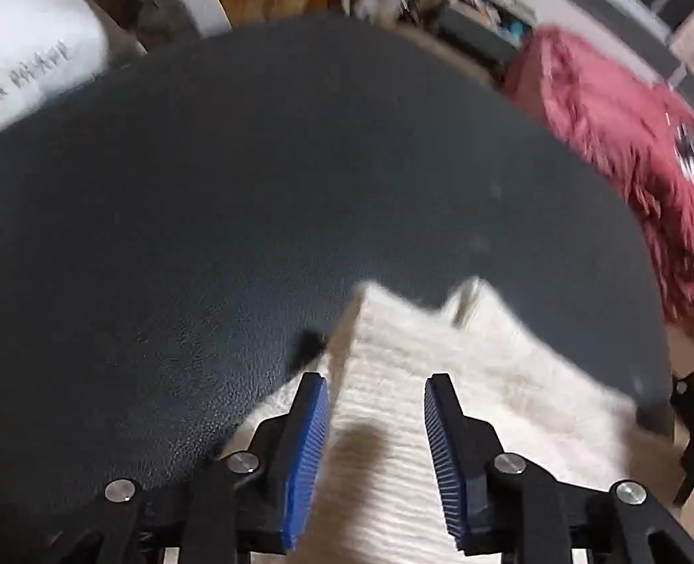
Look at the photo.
- deeper object, the spot at (278, 538) vs the spot at (598, 31): the spot at (598, 31)
- est. distance the spot at (403, 77) to the round black table located at (182, 243): 323 mm
- the red cover distance from viewpoint: 727 mm
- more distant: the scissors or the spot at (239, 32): not visible
